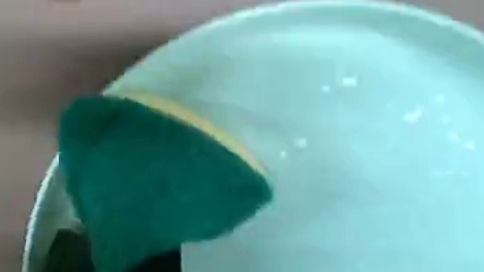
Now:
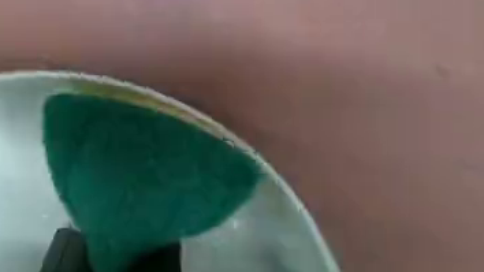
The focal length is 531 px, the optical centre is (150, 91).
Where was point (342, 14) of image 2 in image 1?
out of view
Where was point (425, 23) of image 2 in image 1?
out of view
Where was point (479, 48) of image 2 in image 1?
out of view
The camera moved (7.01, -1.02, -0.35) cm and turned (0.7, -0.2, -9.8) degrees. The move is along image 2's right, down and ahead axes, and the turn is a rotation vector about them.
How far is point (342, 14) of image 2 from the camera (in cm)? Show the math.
Same point in image 1: out of view, so can't triangulate
Depth by eye ≈ 16.1 cm
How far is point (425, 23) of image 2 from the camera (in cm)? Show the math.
Same point in image 1: out of view, so can't triangulate
Depth by eye ≈ 15.9 cm
